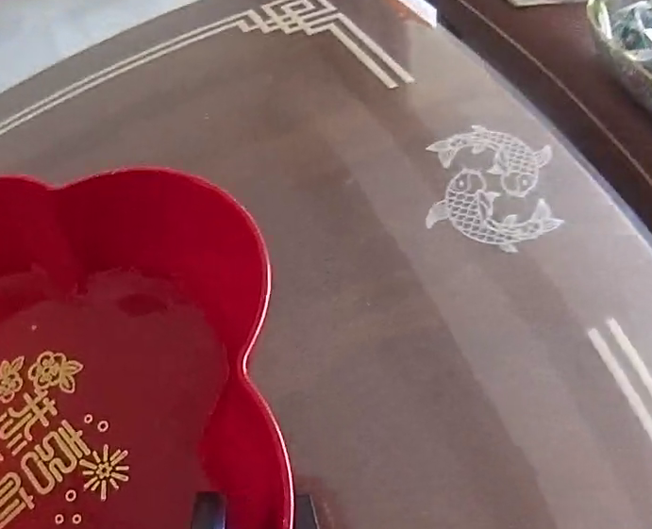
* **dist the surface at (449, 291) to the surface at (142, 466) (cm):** 23
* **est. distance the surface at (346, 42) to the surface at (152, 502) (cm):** 43
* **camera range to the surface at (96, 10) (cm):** 160
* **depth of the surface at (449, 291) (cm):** 33
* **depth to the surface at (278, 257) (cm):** 35
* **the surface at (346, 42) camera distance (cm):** 47
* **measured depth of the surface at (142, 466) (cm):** 14
